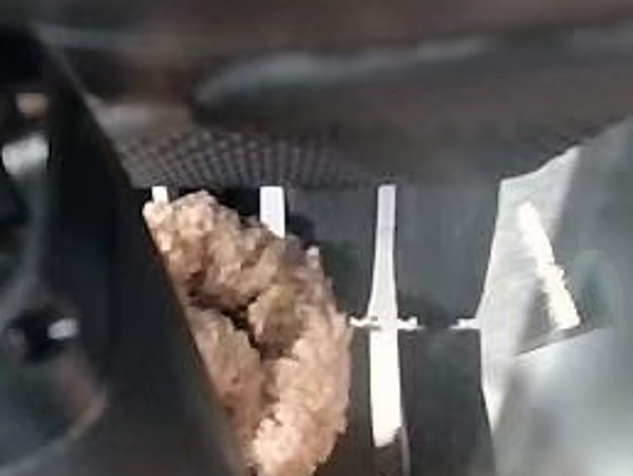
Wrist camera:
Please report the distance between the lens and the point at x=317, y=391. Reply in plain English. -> Roughly 11.4 cm from the viewpoint.
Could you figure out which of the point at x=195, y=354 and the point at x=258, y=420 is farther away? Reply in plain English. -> The point at x=258, y=420 is farther.
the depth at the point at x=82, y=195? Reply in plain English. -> The camera is 5.8 cm from the point at x=82, y=195.
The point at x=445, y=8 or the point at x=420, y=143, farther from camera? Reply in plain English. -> the point at x=420, y=143
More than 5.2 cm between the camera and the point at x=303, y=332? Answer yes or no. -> yes
